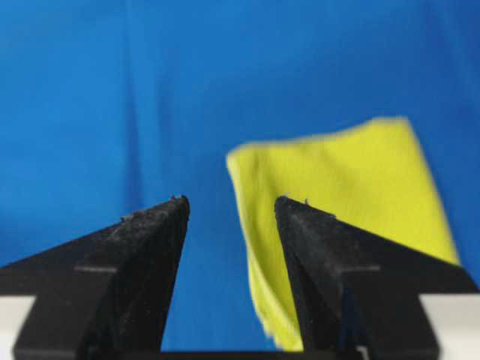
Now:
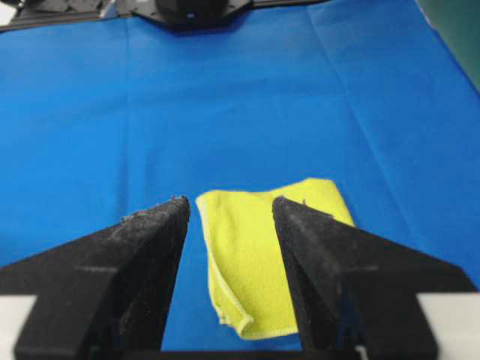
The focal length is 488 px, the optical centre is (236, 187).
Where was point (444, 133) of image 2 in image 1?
out of view
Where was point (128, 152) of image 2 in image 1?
[137, 81]
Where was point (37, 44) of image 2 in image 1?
out of view
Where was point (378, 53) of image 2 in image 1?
out of view
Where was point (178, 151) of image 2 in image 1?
[200, 78]
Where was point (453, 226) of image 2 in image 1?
out of view
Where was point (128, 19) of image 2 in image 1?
out of view
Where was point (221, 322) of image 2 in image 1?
[263, 329]
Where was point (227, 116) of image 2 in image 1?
[262, 22]
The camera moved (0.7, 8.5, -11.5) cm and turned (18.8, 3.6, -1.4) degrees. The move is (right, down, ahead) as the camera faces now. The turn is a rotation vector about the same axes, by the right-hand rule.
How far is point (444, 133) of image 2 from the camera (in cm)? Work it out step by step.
Match in image 1: out of view, so can't triangulate
Estimated depth ≈ 53.9 cm
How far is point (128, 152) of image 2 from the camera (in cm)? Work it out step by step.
Match in image 1: (137, 81)
Lens distortion: small
With the camera's turn undone = (137, 81) rotated by (-18.8, -3.6, 1.4) degrees = (107, 240)
Disparity in y = 240 − 152 = 88 px
Pixels from centre = 240 − 187 = 53 px
Depth = (focal length × move down − pixels from centre × move ahead) ÷ disparity = (488 × 8.5 − 53 × (-11.5)) ÷ 88 = (4148 − (-609.5)) ÷ 88 = 4757.5 ÷ 88 = 54.1 cm
